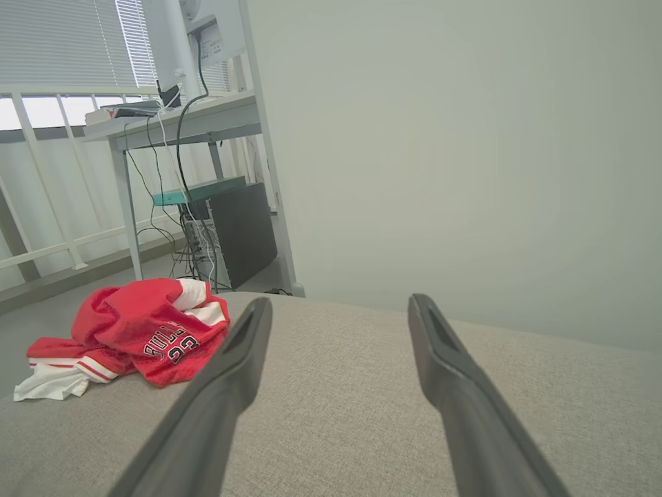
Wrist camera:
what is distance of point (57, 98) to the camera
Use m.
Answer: Close to 1.987 meters.
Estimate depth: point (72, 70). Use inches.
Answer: It's roughly 80.6 inches from the lens.
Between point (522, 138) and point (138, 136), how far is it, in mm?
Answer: roughly 1180 millimeters
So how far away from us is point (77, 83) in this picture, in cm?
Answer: About 206.5 centimeters.
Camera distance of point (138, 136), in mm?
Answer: Roughly 1202 millimeters.
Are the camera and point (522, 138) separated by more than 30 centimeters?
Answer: yes
